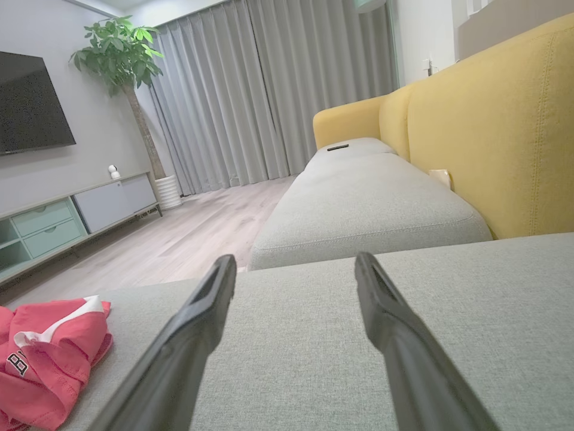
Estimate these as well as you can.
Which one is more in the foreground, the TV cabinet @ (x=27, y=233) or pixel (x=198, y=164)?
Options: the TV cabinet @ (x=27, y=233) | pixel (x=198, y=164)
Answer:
the TV cabinet @ (x=27, y=233)
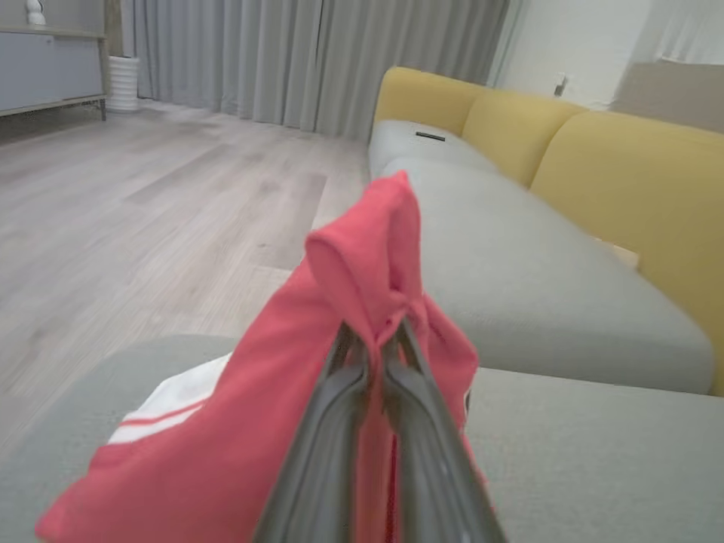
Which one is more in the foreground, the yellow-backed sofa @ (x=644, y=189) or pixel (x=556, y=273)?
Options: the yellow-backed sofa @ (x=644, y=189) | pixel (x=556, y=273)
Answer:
pixel (x=556, y=273)
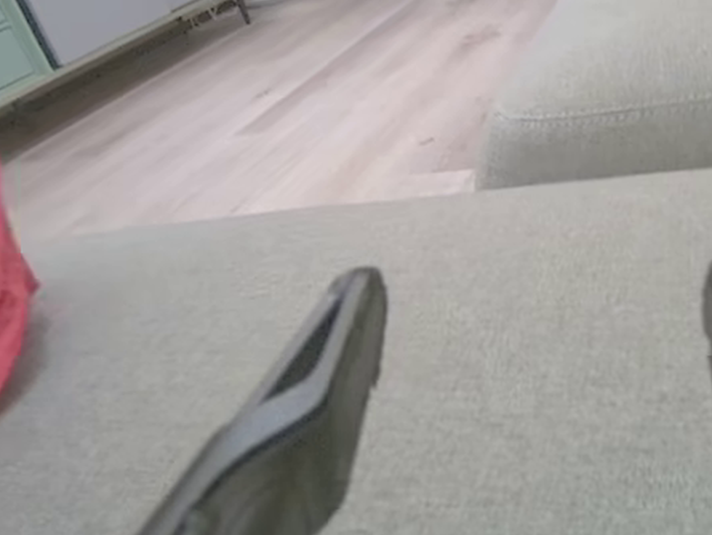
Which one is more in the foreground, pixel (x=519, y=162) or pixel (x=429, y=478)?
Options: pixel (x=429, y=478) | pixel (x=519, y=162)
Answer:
pixel (x=429, y=478)
